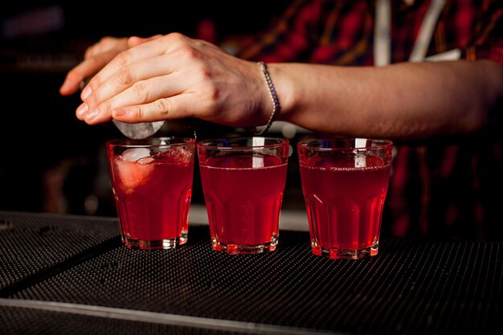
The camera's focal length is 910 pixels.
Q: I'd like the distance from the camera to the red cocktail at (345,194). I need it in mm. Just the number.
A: 752
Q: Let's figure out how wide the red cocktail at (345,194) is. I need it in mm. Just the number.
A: 68
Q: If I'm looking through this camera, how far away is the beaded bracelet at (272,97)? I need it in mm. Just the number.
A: 841
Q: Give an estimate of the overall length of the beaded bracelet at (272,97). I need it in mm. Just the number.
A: 63
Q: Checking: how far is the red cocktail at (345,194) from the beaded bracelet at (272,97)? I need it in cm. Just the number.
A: 13.7
